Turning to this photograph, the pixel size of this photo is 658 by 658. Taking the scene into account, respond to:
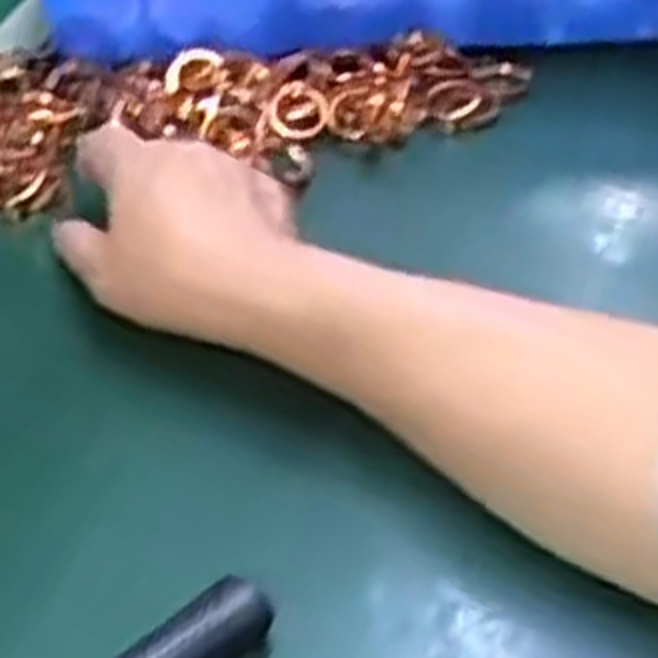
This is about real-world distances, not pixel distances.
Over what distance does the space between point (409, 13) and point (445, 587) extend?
12.39 inches

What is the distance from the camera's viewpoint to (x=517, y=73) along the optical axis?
2.081ft

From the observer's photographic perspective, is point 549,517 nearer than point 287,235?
Yes

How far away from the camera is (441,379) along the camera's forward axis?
16.79 inches

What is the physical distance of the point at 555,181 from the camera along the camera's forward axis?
23.96 inches

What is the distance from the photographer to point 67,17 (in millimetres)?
645

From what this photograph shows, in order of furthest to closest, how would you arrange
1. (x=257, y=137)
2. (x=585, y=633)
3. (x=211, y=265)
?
(x=257, y=137), (x=211, y=265), (x=585, y=633)

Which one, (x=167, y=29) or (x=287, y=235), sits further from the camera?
(x=167, y=29)

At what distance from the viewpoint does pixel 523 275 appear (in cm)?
63.8

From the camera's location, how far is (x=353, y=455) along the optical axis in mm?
455

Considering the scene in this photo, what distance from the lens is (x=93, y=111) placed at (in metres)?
0.62

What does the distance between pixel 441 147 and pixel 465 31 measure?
0.08 metres

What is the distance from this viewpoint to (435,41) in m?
0.63

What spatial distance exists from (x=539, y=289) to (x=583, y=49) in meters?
0.12

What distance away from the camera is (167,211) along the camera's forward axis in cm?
48.4

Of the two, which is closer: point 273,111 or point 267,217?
point 267,217

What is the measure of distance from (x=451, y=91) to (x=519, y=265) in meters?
0.09

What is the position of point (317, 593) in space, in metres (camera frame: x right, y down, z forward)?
(-0.004, 0.084, 0.423)

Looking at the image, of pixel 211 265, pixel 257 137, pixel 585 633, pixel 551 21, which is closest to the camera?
pixel 585 633

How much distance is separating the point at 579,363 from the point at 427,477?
68mm

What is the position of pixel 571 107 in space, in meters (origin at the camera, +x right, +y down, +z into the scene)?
(0.112, -0.103, 0.626)

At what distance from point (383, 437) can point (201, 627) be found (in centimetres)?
9.9

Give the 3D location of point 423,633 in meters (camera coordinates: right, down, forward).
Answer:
(0.028, 0.092, 0.406)
